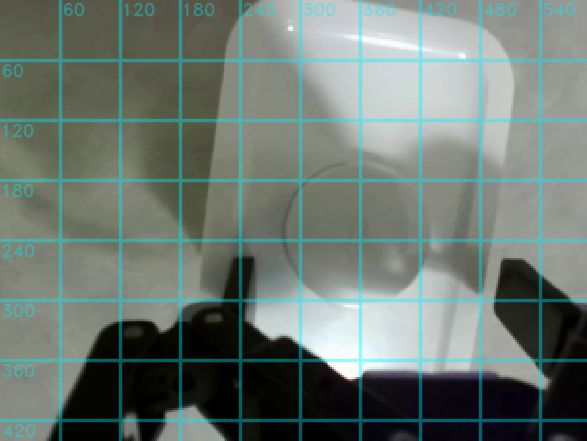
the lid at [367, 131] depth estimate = 175 mm
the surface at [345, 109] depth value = 173 mm
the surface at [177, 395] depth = 114 mm
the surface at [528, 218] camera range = 347 mm
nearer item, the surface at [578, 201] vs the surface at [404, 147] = The surface at [404, 147]
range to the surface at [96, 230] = 311 mm
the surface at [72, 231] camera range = 309 mm
